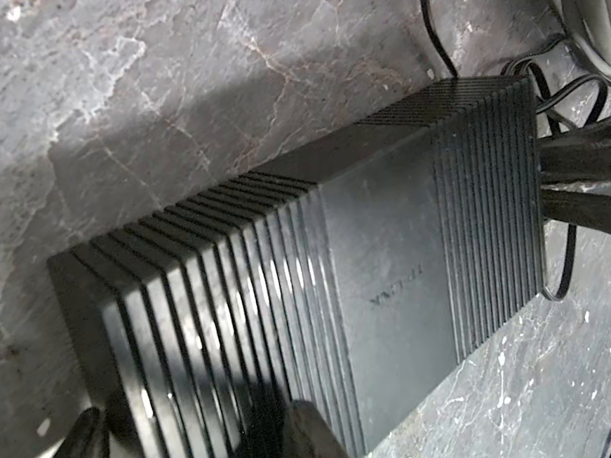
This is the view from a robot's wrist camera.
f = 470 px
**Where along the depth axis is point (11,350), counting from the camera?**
Approx. 0.085 m

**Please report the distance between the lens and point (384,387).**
Approx. 0.122 m

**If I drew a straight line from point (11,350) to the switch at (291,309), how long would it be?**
Approx. 0.056 m

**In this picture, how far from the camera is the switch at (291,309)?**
Approx. 0.099 m

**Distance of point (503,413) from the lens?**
Approx. 0.238 m

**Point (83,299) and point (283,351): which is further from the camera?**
Point (283,351)

